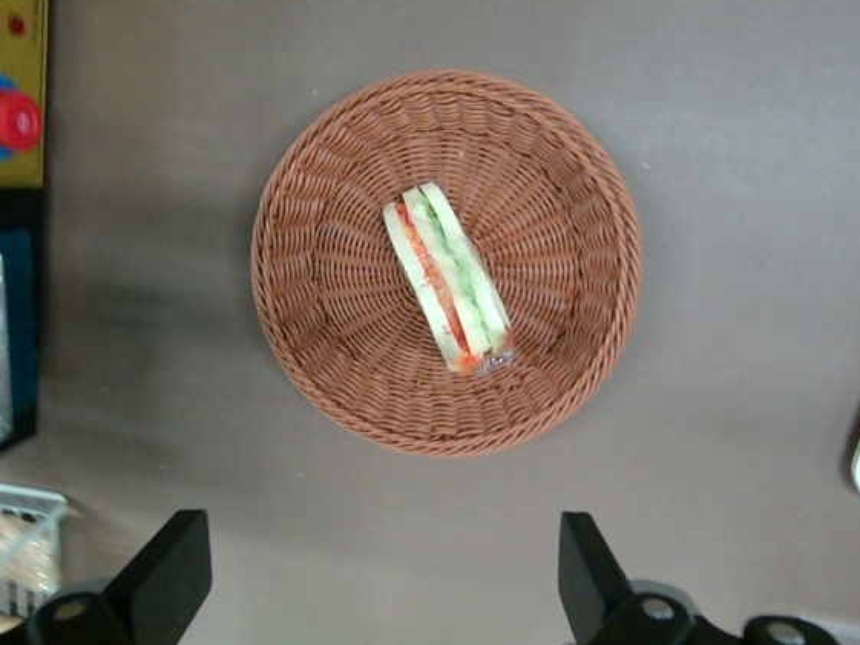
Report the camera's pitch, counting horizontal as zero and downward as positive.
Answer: about 74°
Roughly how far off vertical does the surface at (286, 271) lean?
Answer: about 31°
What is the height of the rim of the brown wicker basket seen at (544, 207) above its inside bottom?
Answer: about 1.7 in
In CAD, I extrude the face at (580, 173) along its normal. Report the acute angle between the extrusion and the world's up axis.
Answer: about 63°
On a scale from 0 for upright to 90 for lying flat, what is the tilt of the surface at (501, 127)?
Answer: about 31°
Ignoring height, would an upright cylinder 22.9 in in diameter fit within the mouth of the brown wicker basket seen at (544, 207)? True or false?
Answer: false
